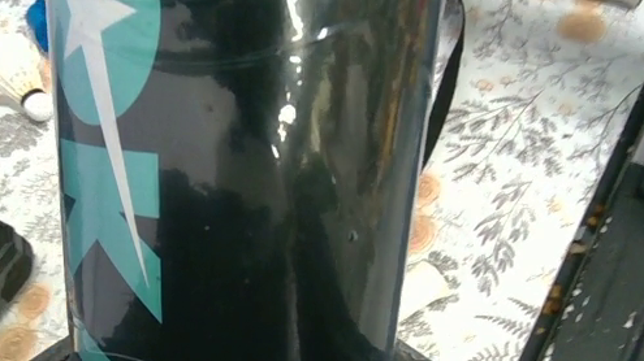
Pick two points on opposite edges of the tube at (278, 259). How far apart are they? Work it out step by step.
Physical span: about 5.4 cm
Edges: (65, 259), (405, 259)
Span in the image = 405 - 65 = 340 px
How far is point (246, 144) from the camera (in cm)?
7.4
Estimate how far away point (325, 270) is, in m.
0.08
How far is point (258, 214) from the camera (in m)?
0.08
